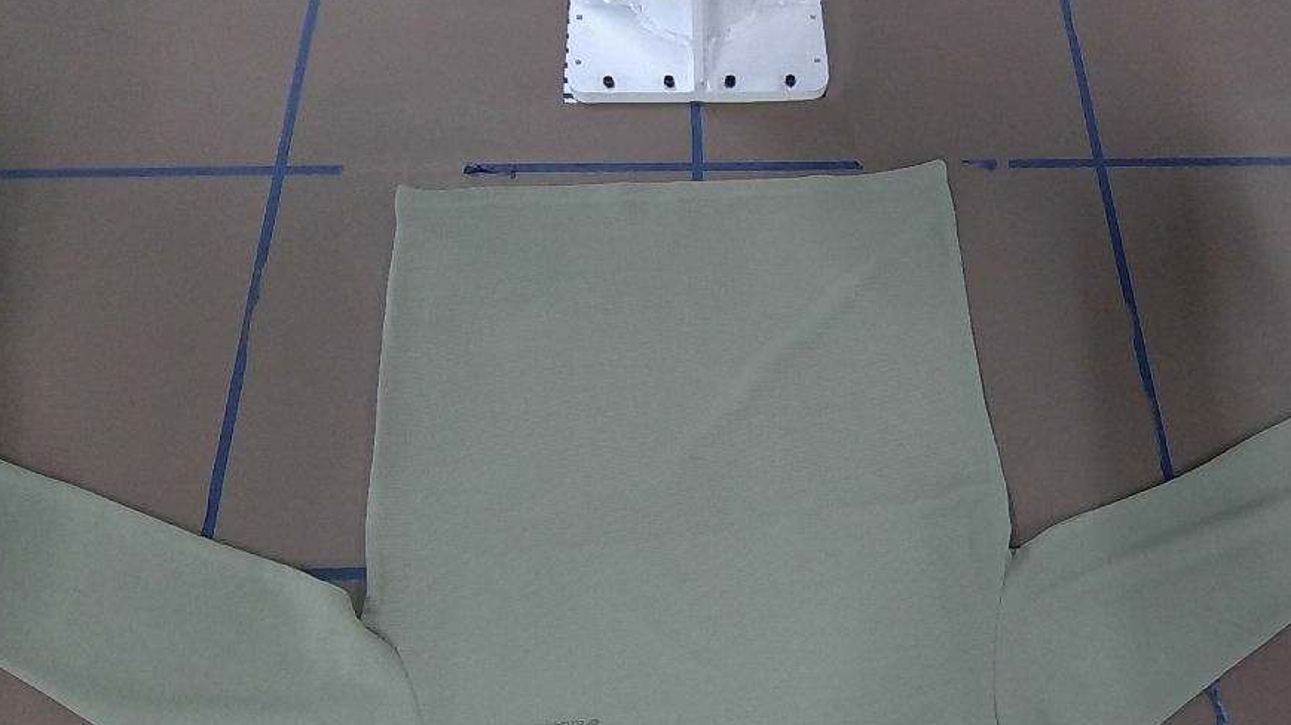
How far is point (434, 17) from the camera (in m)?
1.067
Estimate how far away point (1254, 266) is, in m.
0.980
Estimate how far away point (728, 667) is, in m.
0.790
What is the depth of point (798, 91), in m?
1.027
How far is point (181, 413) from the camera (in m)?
0.870
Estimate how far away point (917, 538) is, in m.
0.836
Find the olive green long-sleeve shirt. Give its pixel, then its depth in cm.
(682, 609), 81.3 cm
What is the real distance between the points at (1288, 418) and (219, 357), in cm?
94.2
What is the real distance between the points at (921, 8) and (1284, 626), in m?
0.720
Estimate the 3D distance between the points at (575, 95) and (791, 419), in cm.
41.3
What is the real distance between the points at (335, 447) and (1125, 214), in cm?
76.1
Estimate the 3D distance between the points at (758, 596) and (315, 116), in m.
0.650
